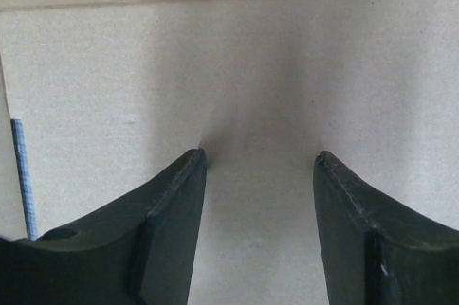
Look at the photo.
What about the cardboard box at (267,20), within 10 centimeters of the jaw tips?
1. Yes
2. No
1.
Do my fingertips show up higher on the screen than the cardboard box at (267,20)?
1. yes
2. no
2.
